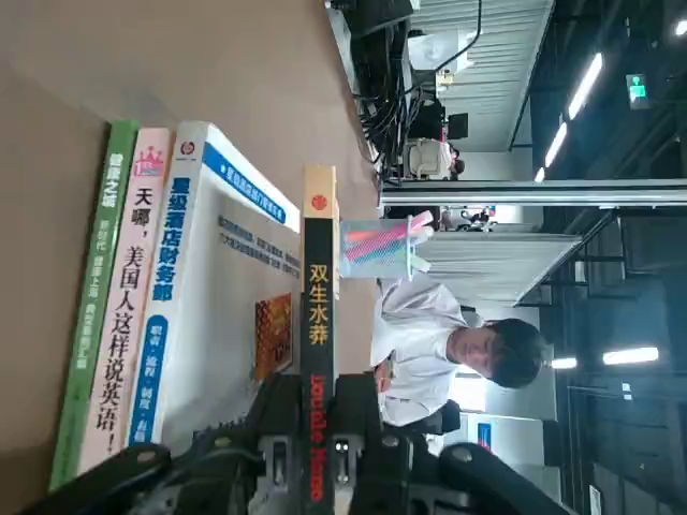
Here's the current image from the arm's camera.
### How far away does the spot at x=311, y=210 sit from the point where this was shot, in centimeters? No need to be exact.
Approximately 14 cm.

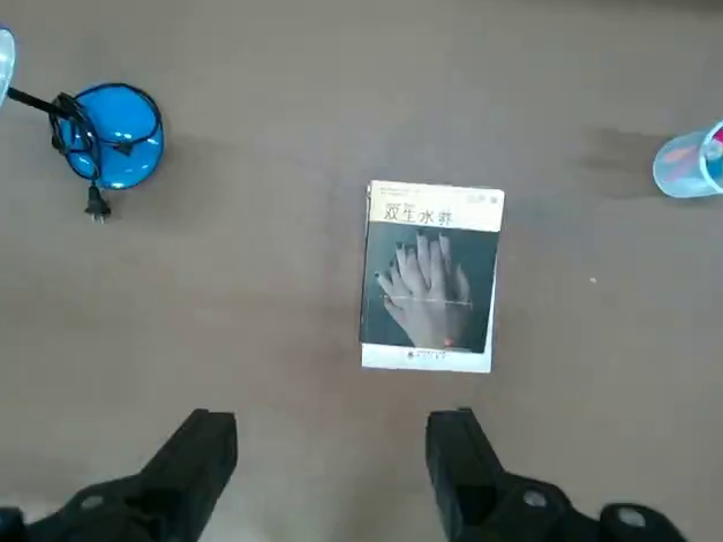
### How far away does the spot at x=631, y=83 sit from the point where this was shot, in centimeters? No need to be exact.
Approximately 58 cm.

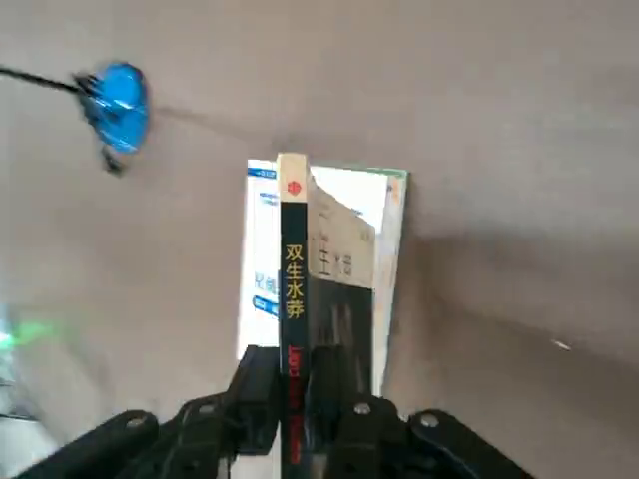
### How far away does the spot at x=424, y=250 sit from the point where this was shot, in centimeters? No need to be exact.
Approximately 36 cm.

